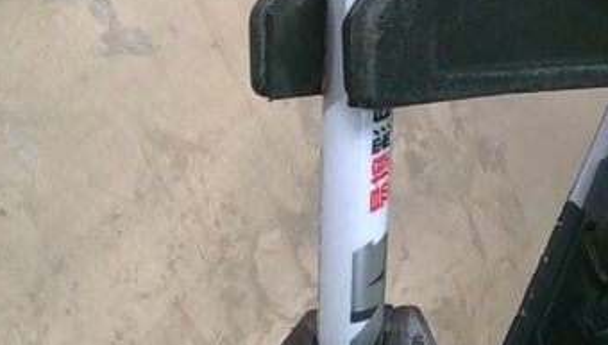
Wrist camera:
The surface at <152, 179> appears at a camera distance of 355 millimetres.
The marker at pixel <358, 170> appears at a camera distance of 107 millimetres.
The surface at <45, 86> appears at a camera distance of 357 millimetres.
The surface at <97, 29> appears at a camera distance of 387 millimetres.
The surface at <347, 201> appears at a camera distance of 109 millimetres.
